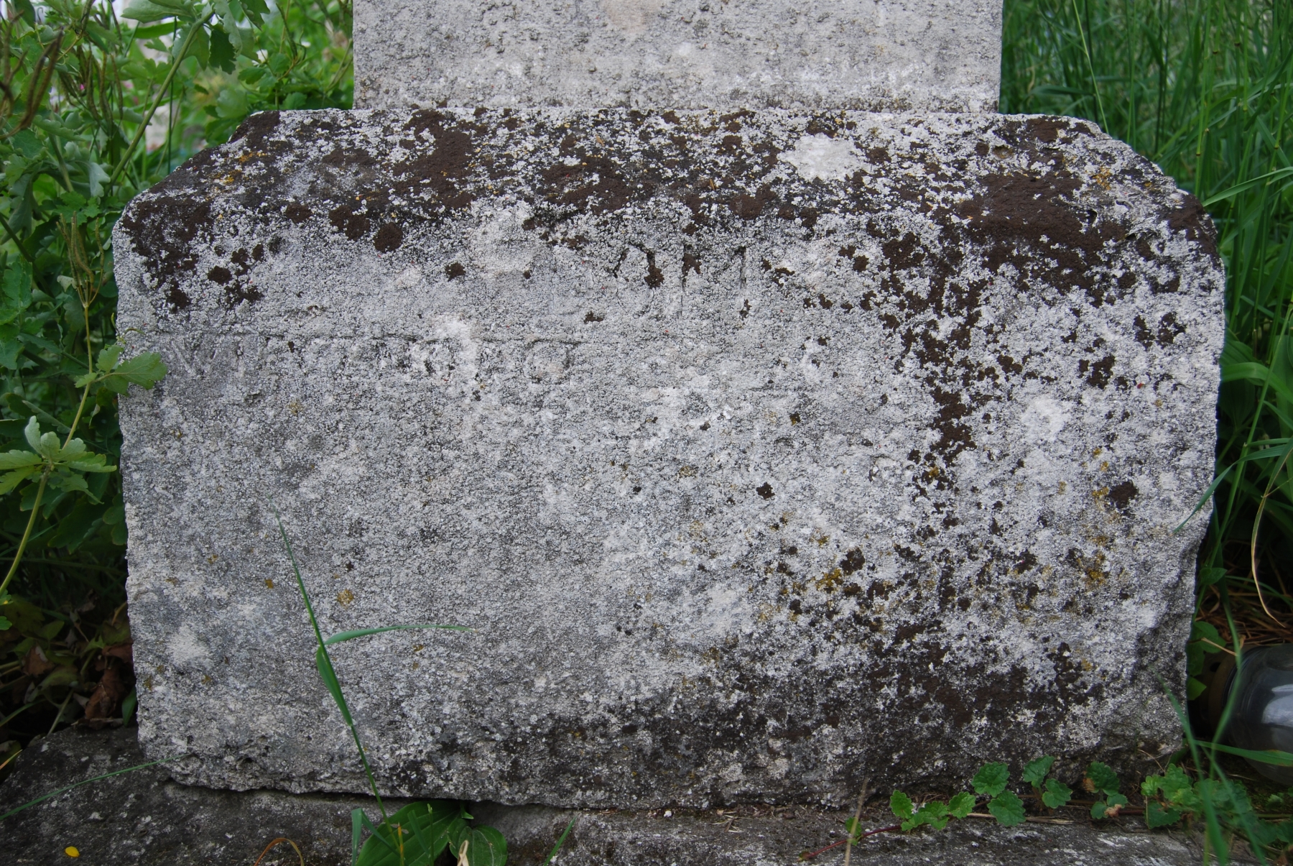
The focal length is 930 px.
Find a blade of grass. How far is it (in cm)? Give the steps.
Position in the image: (326, 663)
Edges: (269, 500), (383, 821)
Size in the image = √((383 - 269)² + (821 - 500)²) = 341 px
Real size ≈ 16.0 cm
Distance = focal length · real size / size in the image = 930 · 16.0 / 341 = 43.6 cm
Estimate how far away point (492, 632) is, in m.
0.52
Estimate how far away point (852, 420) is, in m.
0.50
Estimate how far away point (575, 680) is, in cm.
52.2
